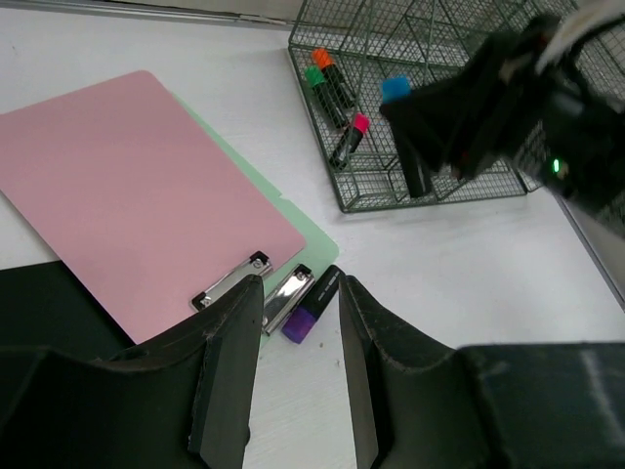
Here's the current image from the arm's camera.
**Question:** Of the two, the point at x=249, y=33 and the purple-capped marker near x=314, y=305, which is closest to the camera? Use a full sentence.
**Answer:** Comparing the point at x=249, y=33 with the purple-capped marker near x=314, y=305, the nearer to the camera is the purple-capped marker near x=314, y=305.

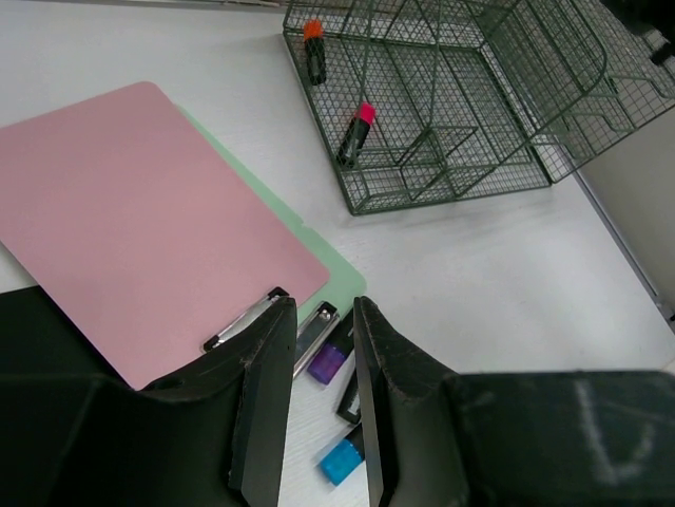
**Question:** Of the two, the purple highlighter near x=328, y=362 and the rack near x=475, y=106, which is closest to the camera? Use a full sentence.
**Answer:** Comparing the purple highlighter near x=328, y=362 with the rack near x=475, y=106, the nearer to the camera is the purple highlighter.

